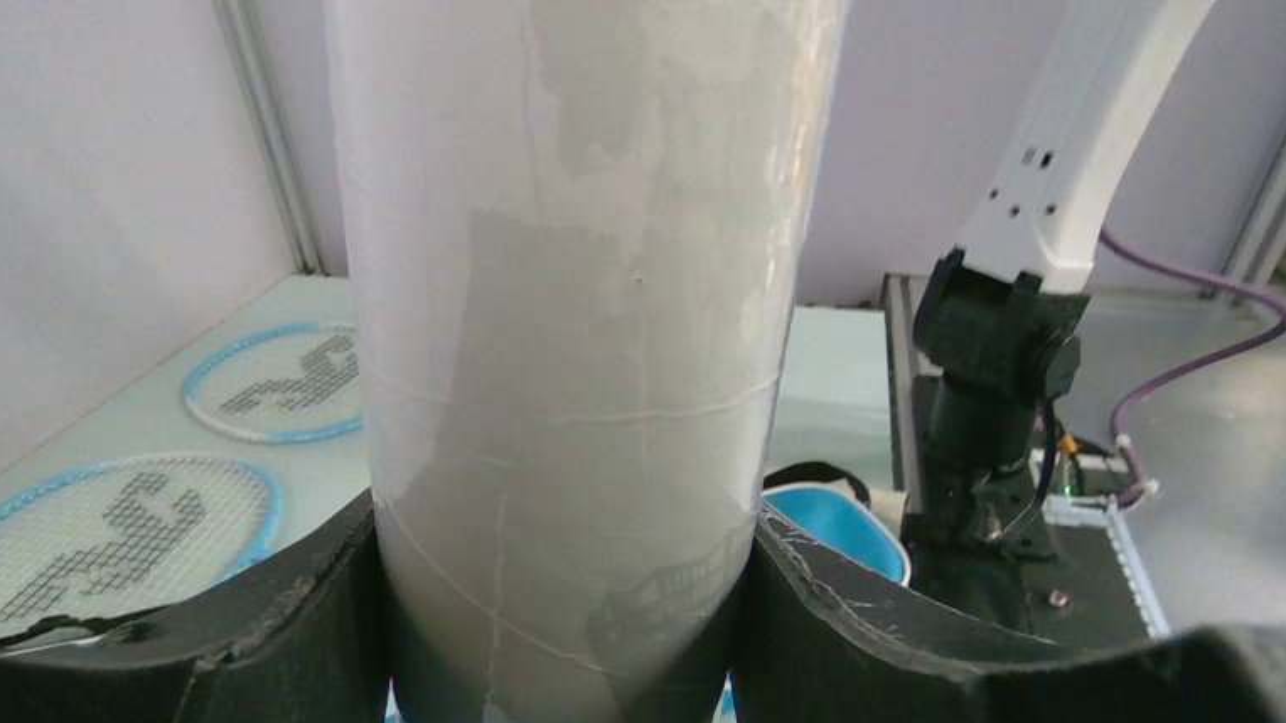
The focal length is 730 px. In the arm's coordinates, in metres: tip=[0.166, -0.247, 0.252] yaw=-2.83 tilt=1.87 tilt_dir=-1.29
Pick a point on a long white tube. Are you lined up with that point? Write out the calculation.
Long white tube: at (577, 139)
Going straight down, the gripper lands: below the image
Gap right in the image ~ 0.010 m
Gap up in the image ~ -0.046 m (as if seen from straight overhead; perspective puts the point's pixel above the landing spot)
Image right, in the arm's axes = (cos(yaw), sin(yaw)) = (cos(-2.83), sin(-2.83)) = (-0.952, -0.307)
Image up, in the arm's axes = (-sin(yaw), cos(yaw)) = (0.307, -0.952)
Move = gap right * image right + gap up * image up = 0.010 * (-0.952, -0.307) + (-0.046) * (0.307, -0.952) = (-0.024, 0.041) m
Target = tip + move = (0.166, -0.247) + (-0.024, 0.041) = (0.142, -0.206) m
Length of the move = sqrt((-0.024)**2 + 0.041**2) = 0.048 m
Lined up (within 0.02 m)? 0.048 >= 0.02, so no
